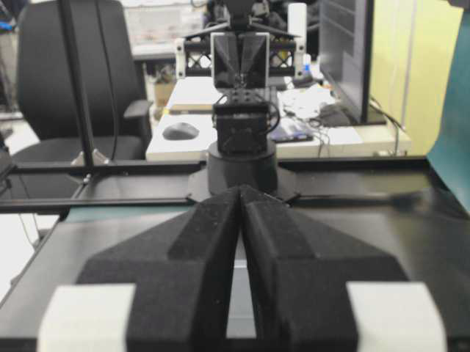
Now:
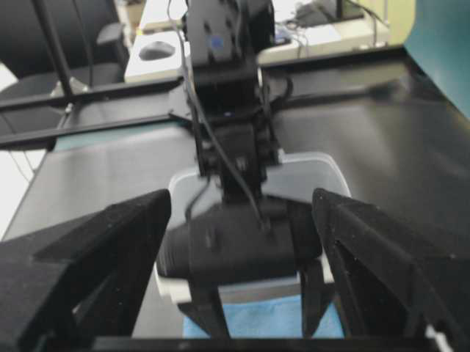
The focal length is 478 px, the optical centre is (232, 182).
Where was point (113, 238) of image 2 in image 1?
on the gripper
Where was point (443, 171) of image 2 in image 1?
[466, 295]
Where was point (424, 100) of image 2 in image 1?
[446, 216]
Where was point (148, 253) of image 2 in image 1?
on the gripper
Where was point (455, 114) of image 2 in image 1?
out of view
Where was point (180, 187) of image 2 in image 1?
hidden
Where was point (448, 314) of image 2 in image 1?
on the gripper
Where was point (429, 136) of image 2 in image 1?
[452, 255]
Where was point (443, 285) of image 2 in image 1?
on the gripper
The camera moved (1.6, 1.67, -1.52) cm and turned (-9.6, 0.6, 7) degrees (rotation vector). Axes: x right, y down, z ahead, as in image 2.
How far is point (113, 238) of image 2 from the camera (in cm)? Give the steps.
Same point in image 1: it moves with the camera, so can't triangulate
Estimated depth ≈ 10.5 cm
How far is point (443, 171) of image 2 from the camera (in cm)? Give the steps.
Same point in image 1: (466, 295)
Lens distortion: small
Without the rotation = (466, 295) rotated by (9.6, -0.6, -7) degrees = (462, 185)
Disparity in x = 462 - 443 = 19 px
Pixels from centre = 462 - 232 = 230 px
Depth = (focal length · move right - pixels from centre · move ahead) / disparity = (478 · 1.6 - 230 · (-1.52)) / 19 = (764.8 - (-349.6)) / 19 = 1114.4 / 19 = 58.7 cm
